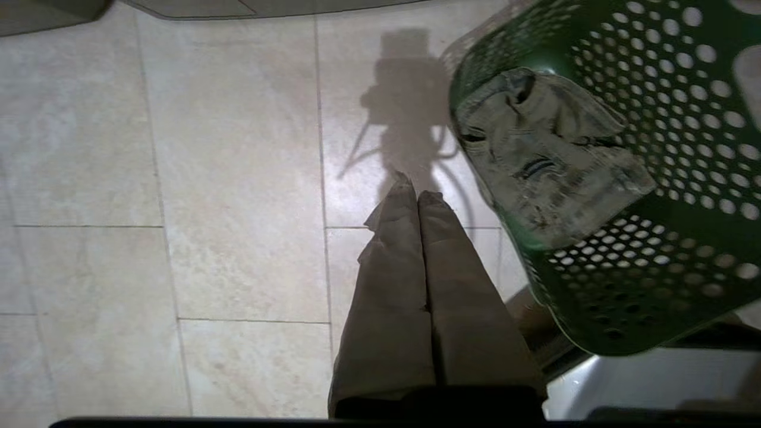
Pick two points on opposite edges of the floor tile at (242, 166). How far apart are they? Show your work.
Physical span ≈ 32.0 cm
Opposite edges: (159, 171), (319, 163)
Apparent span = √((319 − 159)² + (171 − 163)²) = 160 px
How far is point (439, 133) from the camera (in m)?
0.69
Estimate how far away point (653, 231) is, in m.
0.56
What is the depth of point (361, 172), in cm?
71.4
